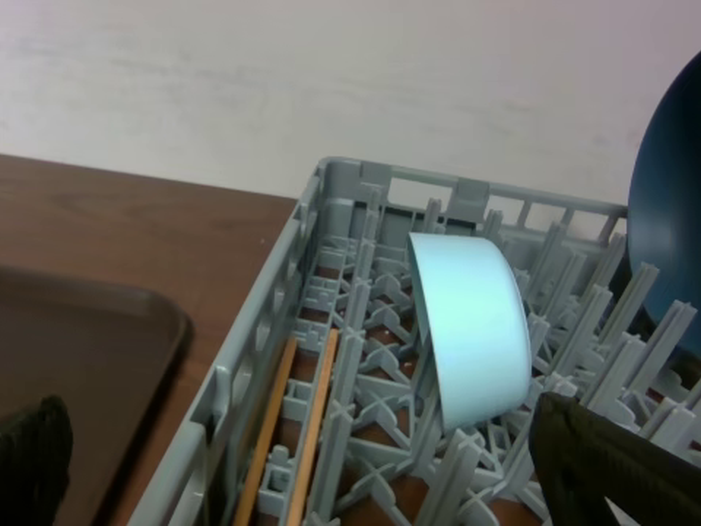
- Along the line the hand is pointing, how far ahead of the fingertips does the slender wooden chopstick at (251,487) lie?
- About 10.1 cm.
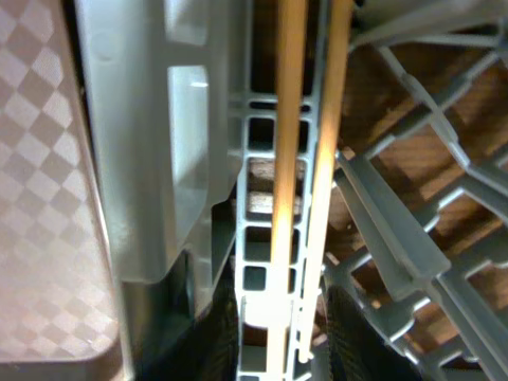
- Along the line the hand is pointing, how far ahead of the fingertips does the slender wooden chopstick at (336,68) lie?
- About 4.8 cm.
